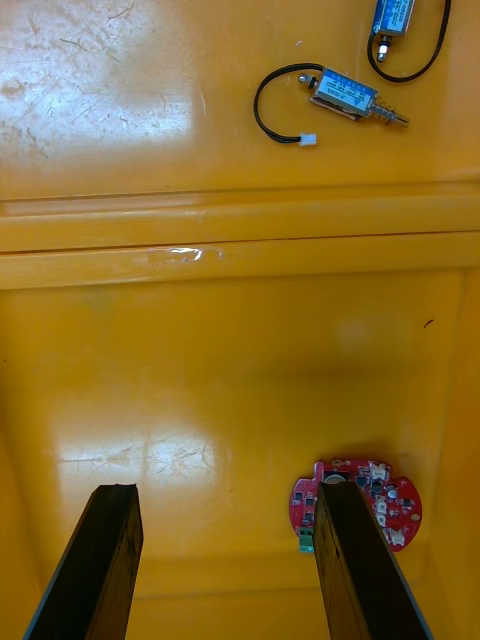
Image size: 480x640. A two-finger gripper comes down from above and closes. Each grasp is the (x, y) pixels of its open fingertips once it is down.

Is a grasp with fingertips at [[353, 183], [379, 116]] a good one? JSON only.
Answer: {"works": false, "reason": "finger_hits_object"}

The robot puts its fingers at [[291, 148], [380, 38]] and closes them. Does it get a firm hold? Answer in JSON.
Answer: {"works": false, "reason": "blocked"}

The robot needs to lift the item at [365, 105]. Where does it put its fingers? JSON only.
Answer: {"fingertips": [[339, 137], [367, 66]]}

